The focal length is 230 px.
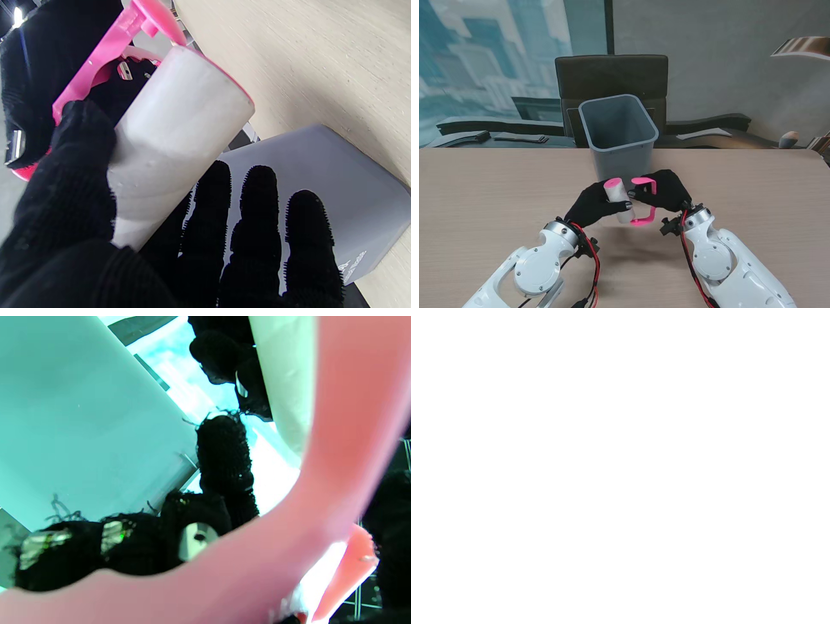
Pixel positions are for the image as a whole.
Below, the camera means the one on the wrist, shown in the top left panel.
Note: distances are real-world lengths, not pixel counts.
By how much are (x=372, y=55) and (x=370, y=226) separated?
0.150 meters

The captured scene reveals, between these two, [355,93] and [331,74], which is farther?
[331,74]

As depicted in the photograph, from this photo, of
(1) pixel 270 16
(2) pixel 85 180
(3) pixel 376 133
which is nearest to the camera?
(2) pixel 85 180

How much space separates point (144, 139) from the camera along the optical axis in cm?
9.6

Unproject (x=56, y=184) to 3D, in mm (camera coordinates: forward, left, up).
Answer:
(60, 41, -8)

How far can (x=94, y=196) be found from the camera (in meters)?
0.064

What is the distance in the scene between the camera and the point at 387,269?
1.001 feet

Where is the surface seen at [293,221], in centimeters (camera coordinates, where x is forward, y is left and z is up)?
(13.2, -4.8, -3.7)

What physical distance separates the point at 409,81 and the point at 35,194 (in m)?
0.250

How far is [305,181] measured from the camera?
0.259 m

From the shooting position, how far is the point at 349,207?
0.760 ft

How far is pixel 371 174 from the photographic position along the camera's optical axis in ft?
0.808

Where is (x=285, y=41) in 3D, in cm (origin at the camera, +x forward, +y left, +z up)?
(31.6, -10.2, 14.5)

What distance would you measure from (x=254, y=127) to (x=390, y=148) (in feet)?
1.059

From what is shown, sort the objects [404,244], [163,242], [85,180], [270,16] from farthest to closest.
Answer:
[270,16] > [404,244] > [163,242] > [85,180]

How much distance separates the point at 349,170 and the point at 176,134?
0.743ft

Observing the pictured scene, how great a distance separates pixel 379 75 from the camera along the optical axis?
8.45 inches

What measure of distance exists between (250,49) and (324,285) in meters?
0.385

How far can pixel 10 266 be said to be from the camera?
0.153 feet

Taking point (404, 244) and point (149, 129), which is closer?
point (149, 129)

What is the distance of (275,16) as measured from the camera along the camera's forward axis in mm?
315

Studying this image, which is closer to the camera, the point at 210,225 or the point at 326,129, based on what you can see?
the point at 210,225

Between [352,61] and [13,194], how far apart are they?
0.735 metres
